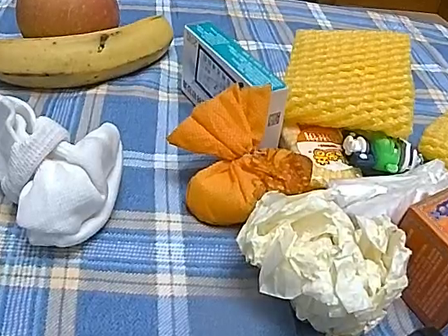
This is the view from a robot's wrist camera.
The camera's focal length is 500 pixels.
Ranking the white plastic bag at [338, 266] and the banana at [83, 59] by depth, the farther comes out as the banana.
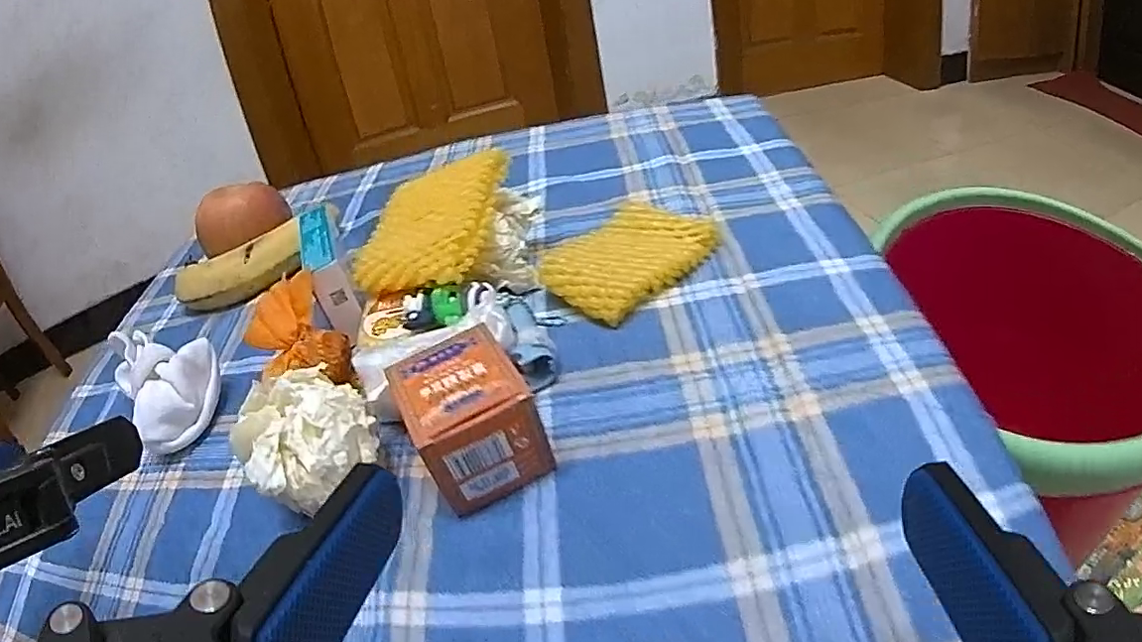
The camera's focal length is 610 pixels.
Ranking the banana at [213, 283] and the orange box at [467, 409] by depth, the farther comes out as the banana.
